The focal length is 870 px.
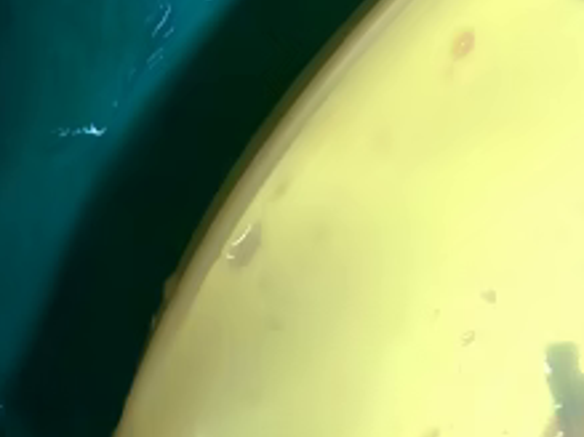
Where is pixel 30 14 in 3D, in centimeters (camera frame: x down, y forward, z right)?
(-2.0, 8.1, -2.5)

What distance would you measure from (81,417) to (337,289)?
0.033 m

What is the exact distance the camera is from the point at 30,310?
0.298 feet

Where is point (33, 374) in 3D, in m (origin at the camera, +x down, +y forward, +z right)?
(0.018, 0.094, -0.029)

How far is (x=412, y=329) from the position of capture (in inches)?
4.14

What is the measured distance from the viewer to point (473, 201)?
102mm

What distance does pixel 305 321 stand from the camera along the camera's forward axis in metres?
0.099

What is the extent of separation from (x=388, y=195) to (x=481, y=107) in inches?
0.52

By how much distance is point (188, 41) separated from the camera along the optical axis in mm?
87

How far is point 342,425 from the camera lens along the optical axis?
0.348 ft

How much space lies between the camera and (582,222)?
4.30 inches

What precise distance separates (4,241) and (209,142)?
0.078 ft

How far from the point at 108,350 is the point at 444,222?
40 millimetres

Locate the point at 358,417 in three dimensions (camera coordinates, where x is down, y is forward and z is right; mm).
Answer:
(24, 107, 7)

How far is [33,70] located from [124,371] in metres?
0.036

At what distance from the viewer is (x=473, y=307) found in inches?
4.23

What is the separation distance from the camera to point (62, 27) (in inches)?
3.26
